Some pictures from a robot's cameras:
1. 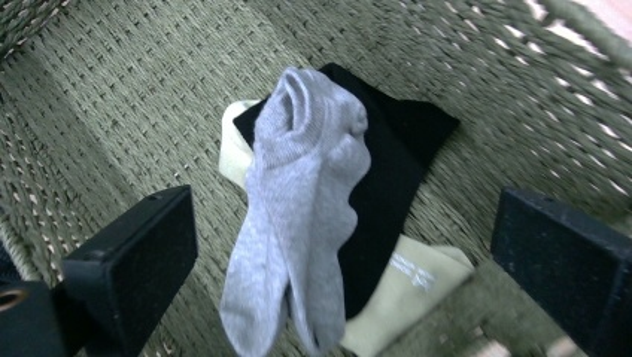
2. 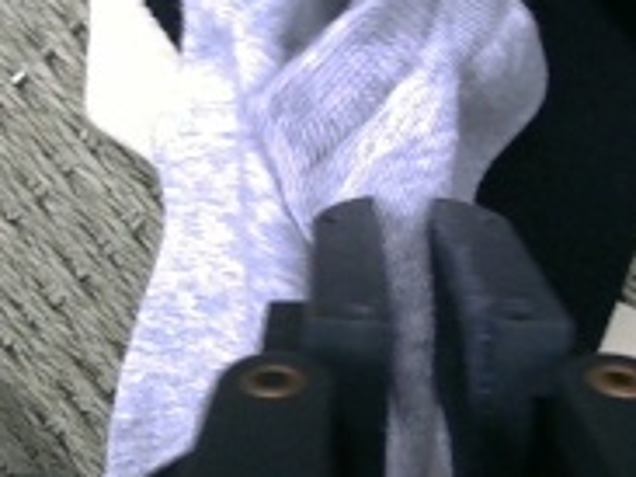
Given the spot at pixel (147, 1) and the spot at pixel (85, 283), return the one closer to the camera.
The spot at pixel (147, 1)
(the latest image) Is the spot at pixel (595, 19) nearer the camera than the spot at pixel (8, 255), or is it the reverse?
The spot at pixel (595, 19)
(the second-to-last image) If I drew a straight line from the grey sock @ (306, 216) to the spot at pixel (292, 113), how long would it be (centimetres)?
5.5 cm
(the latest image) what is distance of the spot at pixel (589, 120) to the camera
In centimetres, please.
15.9 cm
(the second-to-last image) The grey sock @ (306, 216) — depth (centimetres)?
16.1 cm
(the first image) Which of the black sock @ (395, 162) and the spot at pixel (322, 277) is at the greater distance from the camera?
The black sock @ (395, 162)
